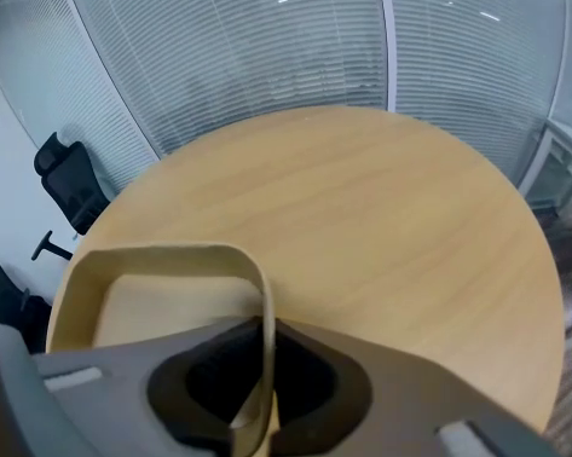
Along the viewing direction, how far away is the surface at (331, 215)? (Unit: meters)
Close to 0.239 m.
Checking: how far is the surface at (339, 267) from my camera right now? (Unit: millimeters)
192 mm.
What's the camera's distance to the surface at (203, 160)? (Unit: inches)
Depth: 17.9 in.
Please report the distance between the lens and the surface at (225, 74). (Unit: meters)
0.536 m from the camera.
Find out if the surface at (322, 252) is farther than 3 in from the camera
yes
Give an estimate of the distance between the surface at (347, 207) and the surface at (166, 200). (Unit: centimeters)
Best guess: 37.4 cm.
